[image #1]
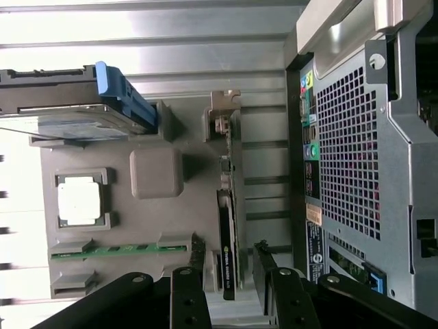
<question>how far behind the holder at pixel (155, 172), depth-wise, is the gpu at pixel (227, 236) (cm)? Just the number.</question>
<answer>6.7</answer>
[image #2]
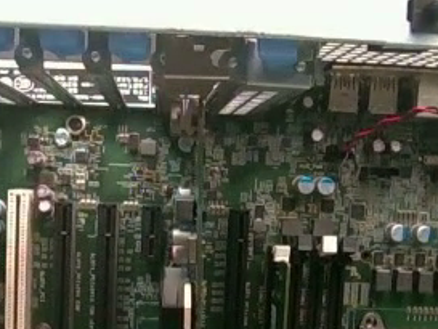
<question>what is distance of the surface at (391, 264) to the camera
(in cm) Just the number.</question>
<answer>30.9</answer>
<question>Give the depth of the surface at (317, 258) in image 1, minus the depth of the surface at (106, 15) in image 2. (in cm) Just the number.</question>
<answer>14.0</answer>
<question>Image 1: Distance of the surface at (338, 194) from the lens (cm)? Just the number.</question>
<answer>21.4</answer>
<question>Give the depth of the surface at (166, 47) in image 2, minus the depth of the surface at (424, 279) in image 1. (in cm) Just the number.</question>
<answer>5.2</answer>
